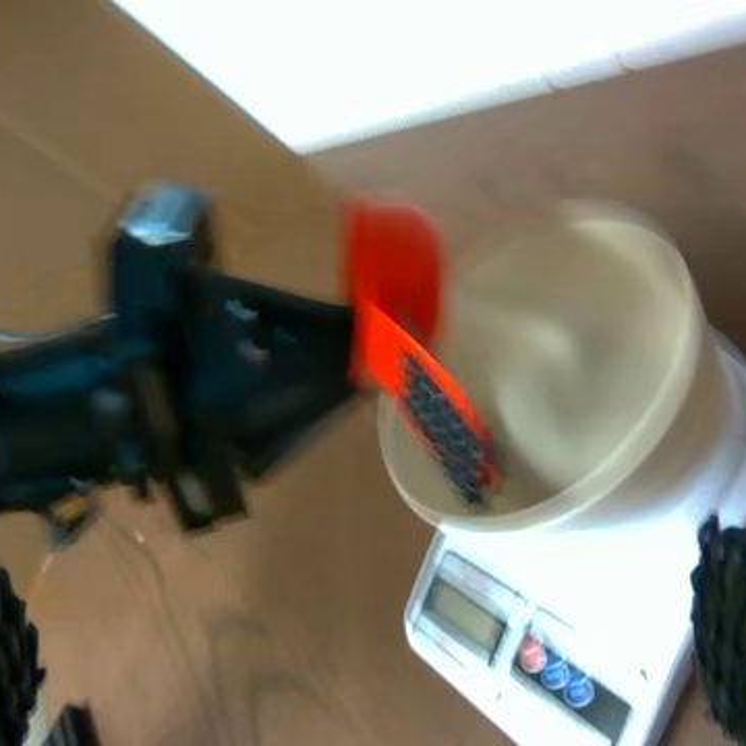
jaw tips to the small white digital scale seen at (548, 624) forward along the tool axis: 18 cm
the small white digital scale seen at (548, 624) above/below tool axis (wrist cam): 18 cm down
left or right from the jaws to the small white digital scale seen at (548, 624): right
